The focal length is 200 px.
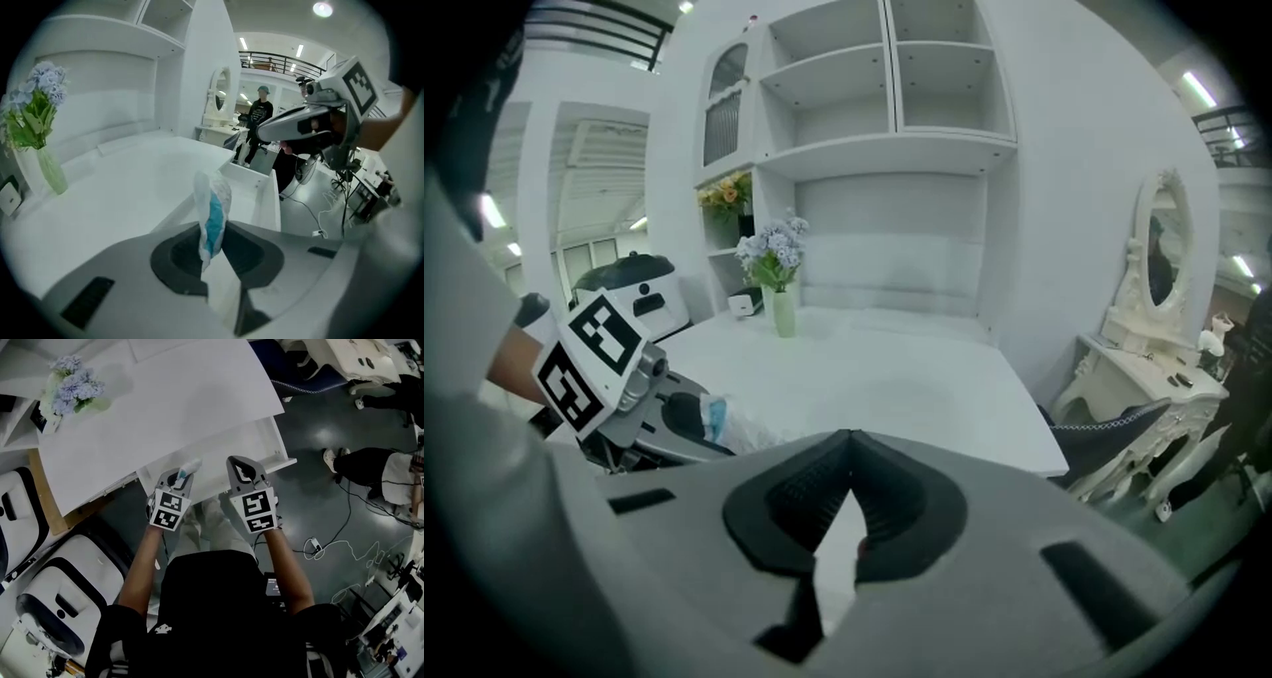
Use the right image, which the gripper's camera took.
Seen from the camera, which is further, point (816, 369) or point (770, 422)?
point (816, 369)

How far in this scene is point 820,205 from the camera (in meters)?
0.687

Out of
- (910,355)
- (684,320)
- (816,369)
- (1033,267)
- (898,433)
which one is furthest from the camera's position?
(684,320)

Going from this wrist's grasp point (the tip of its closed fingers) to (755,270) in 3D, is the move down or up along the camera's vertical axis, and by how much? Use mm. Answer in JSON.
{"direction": "up", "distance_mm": 210}

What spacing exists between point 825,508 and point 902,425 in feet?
0.725

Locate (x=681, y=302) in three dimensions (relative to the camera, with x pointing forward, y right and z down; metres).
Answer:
(0.891, -0.930, -0.171)

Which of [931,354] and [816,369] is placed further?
[931,354]

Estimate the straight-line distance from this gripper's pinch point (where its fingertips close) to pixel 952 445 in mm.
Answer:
212

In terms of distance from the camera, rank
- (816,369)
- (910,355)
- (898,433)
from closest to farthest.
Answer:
1. (898,433)
2. (816,369)
3. (910,355)

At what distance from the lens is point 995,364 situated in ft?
1.325

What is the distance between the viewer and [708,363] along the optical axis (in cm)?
41.7

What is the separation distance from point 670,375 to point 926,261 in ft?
2.419

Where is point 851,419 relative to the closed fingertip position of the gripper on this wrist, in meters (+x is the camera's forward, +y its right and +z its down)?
(0.177, 0.006, 0.074)

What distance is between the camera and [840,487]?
0.087 meters

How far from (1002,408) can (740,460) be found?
37.9 cm

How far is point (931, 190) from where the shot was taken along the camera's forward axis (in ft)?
1.846

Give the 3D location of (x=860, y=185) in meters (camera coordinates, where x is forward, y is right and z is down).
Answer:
(0.621, 0.030, -0.530)

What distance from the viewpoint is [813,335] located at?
1.822ft

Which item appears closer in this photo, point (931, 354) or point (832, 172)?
point (931, 354)

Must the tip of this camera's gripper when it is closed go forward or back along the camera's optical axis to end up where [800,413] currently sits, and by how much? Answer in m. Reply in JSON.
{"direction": "forward", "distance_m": 0.186}

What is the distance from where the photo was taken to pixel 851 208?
66.3 centimetres

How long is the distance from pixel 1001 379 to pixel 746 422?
449 millimetres

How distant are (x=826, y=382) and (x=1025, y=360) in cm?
81.1

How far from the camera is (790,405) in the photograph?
30.8 cm

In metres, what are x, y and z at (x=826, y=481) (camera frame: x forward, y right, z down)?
(0.075, -0.011, 0.064)

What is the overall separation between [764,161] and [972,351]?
30.76 inches

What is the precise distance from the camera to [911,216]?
2.025 ft
